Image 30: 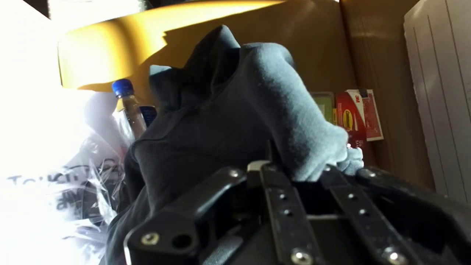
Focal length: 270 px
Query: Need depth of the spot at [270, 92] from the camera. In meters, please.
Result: approx. 0.144 m
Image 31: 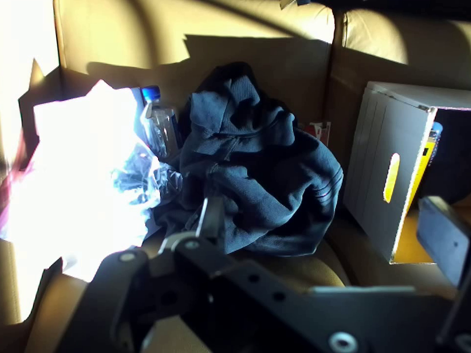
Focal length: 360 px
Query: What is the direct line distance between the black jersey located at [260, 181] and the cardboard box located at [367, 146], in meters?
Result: approx. 0.302 m
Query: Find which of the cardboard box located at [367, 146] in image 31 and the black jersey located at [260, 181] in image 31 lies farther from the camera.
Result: the cardboard box
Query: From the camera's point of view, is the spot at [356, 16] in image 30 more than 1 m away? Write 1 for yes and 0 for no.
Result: 0
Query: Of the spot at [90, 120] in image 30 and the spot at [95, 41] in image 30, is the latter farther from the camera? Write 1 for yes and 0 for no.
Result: 1
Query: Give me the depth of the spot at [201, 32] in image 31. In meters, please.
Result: approx. 0.747 m
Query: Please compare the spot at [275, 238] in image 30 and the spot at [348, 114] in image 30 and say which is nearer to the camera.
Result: the spot at [275, 238] in image 30
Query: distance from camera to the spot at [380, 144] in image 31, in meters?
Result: approx. 0.755 m
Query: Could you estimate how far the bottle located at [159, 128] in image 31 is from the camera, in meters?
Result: approx. 0.729 m
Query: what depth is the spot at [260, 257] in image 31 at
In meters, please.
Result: approx. 0.750 m
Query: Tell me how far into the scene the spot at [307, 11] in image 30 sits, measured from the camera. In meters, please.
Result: approx. 0.519 m
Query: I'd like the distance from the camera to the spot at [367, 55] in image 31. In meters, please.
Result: approx. 0.826 m
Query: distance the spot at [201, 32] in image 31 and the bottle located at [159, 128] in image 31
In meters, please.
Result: approx. 0.217 m
